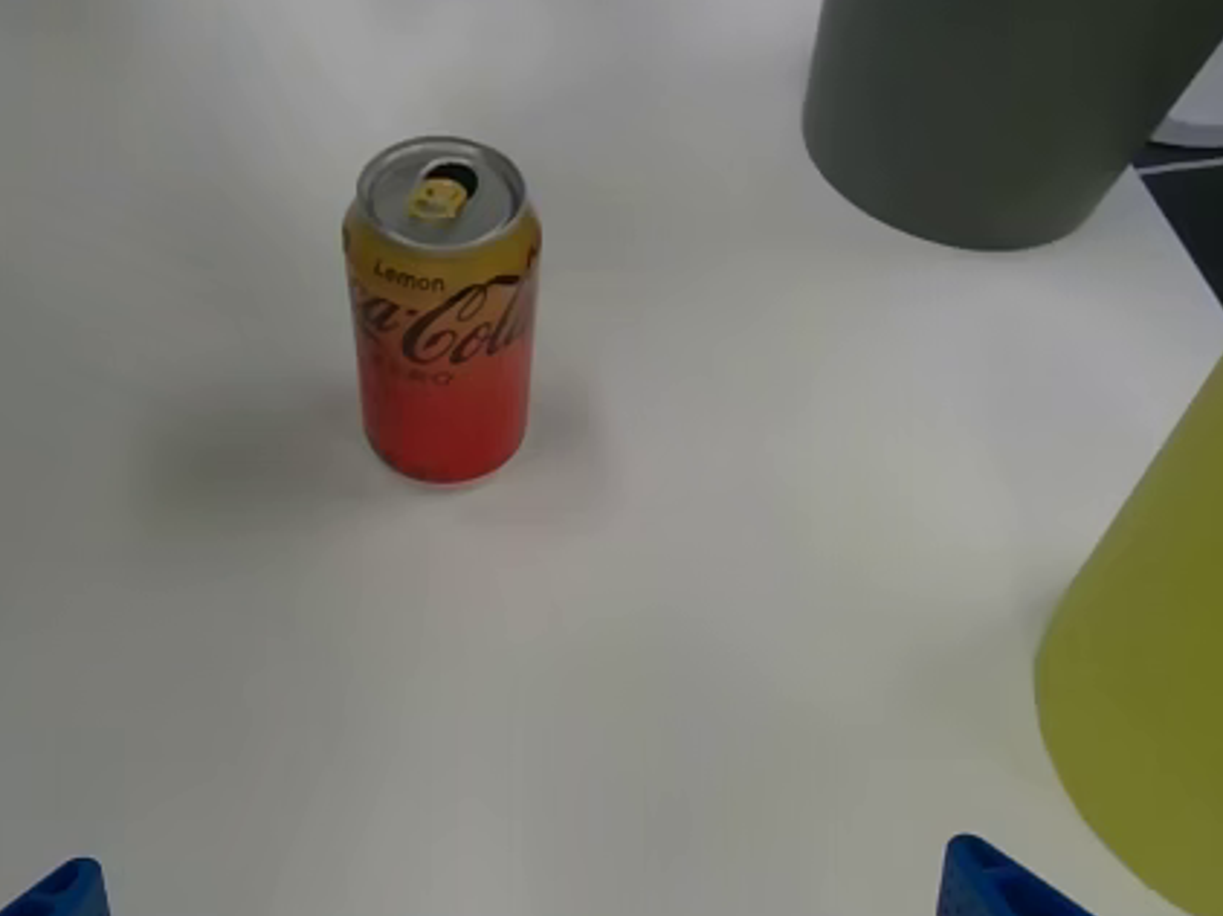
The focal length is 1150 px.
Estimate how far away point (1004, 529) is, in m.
0.461
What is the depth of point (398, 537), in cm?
43.8
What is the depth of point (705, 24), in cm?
64.2
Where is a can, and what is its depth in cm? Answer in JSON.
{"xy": [441, 262], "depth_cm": 35.4}
